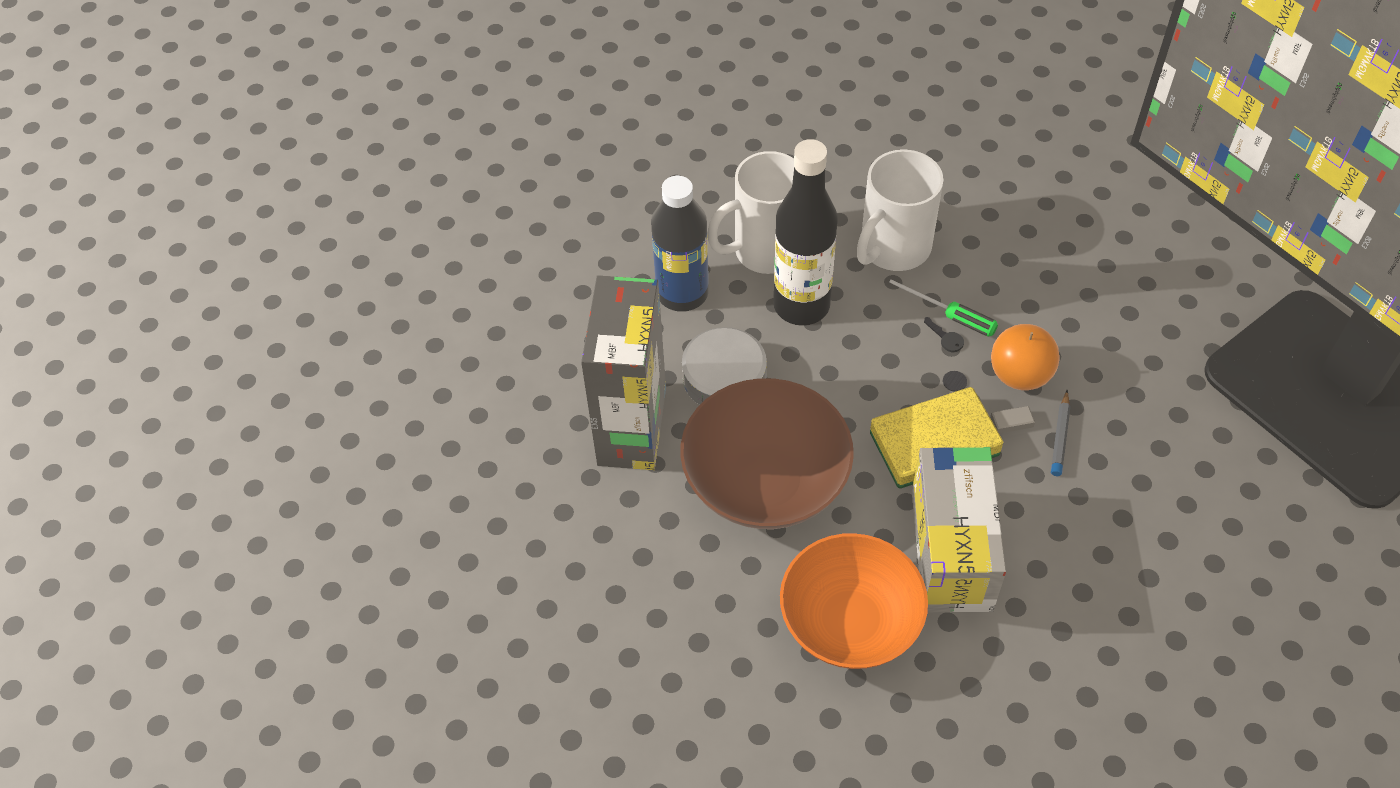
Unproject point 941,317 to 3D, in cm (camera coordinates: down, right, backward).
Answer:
(-8.0, 25.2, -155.0)

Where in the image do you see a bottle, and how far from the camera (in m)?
[680, 247], 1.473 m

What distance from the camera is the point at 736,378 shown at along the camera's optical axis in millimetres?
1471

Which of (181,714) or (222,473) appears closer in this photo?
(181,714)

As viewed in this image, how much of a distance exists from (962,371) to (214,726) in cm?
79.1

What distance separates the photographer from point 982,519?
1324mm

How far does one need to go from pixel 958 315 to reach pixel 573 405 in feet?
1.33

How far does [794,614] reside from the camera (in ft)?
4.41

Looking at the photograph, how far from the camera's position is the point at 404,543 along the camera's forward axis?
141.6 centimetres

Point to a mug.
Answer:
[900,224]

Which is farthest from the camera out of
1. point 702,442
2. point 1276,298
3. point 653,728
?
point 1276,298

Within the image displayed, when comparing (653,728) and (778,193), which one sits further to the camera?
(778,193)

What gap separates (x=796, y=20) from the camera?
1.80 meters

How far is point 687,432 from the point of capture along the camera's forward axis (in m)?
1.42

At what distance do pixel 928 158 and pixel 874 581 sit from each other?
452mm

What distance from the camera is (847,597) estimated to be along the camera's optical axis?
1.37 meters

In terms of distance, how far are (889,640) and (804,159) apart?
445mm

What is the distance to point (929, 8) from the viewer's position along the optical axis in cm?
180.8

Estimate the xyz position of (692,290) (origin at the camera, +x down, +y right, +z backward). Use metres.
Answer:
(-0.107, -0.008, -1.535)
